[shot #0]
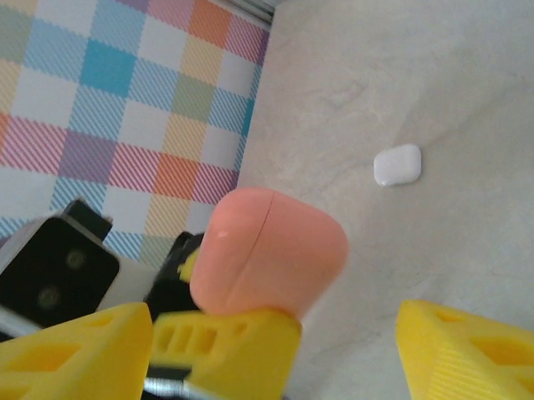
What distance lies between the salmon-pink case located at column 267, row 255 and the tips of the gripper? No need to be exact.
2 cm.
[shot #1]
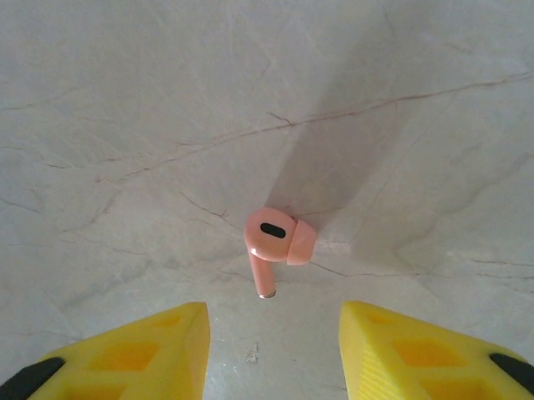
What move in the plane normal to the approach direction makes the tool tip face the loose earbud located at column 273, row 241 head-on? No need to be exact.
0 cm right, then 1 cm up.
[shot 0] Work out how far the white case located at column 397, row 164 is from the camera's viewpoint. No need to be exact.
40 cm.
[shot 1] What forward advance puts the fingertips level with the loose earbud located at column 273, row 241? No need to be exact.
2 cm.
